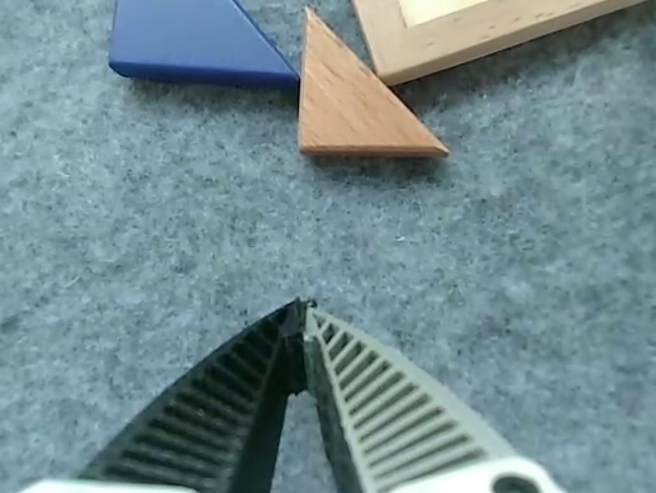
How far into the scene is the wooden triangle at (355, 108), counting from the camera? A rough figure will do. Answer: 129 mm
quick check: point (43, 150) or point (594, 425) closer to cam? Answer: Point (594, 425)
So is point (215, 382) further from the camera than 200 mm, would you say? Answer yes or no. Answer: No
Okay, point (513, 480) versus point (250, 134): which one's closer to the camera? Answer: Point (513, 480)
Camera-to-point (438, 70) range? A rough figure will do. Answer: 132 mm
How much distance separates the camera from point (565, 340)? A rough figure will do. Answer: 127 mm
